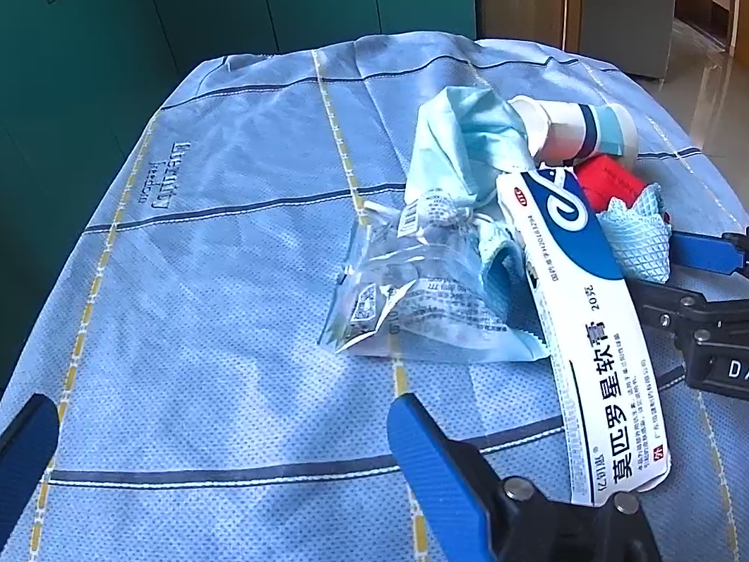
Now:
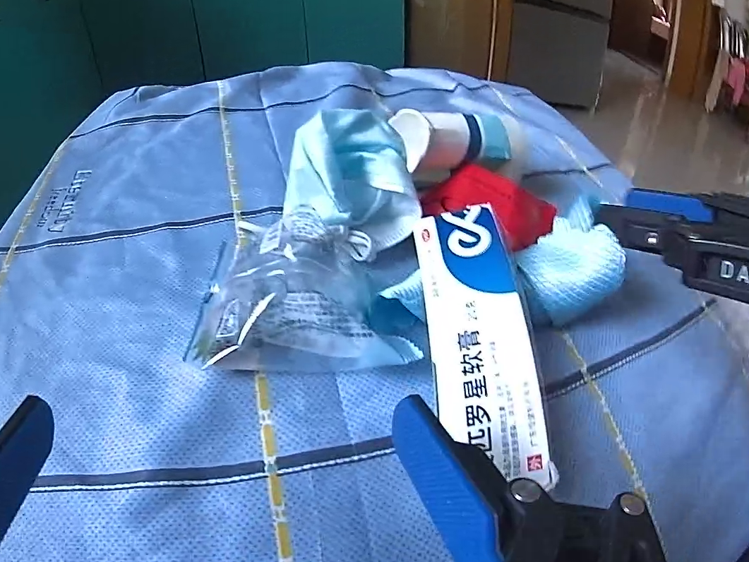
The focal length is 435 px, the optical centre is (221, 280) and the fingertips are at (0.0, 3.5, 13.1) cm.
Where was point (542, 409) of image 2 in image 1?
[660, 405]
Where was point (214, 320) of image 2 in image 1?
[348, 303]
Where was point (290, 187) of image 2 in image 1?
[415, 166]
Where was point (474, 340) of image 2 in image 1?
[601, 333]
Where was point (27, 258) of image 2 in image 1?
[133, 236]
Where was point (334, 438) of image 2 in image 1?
[470, 429]
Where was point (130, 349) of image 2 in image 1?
[258, 335]
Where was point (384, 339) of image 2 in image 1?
[514, 333]
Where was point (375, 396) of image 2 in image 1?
[504, 389]
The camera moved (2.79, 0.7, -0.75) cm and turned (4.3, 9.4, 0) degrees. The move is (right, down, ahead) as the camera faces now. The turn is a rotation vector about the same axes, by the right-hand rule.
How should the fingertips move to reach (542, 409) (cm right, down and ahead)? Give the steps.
Same point in image 1: (660, 405)
Lens distortion: too large to triangulate
Depth ≈ 11.0 cm
Right of the camera ≈ 10.6 cm
Down from the camera ≈ 4.3 cm
Offset = (right, down, depth) - fingertips = (10.6, 4.3, 11.0) - (0.0, 3.5, 13.1) = (10.6, 0.8, -2.1) cm
Between the fingers? no
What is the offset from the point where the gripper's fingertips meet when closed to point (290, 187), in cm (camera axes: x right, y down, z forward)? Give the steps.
Same point in image 1: (415, 166)
Lens distortion: too large to triangulate
Depth ≈ 22.7 cm
Right of the camera ≈ 3.7 cm
Down from the camera ≈ -5.0 cm
Offset = (right, down, depth) - fingertips = (3.7, -5.0, 22.7) - (0.0, 3.5, 13.1) = (3.7, -8.5, 9.6) cm
Between the fingers? no
